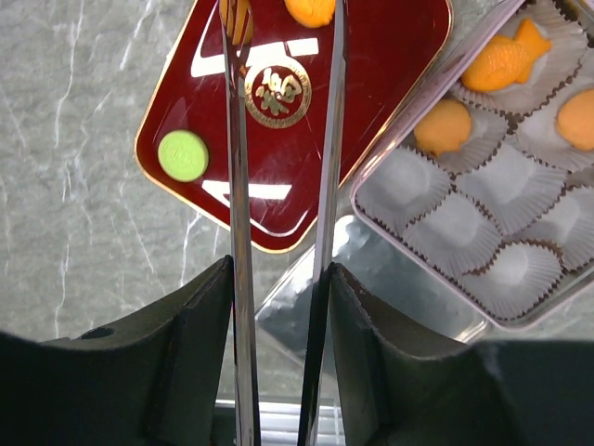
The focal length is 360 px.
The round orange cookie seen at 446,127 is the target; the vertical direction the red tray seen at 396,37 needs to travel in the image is down.
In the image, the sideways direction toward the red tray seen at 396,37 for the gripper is right.
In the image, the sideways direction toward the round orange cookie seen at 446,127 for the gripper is right.
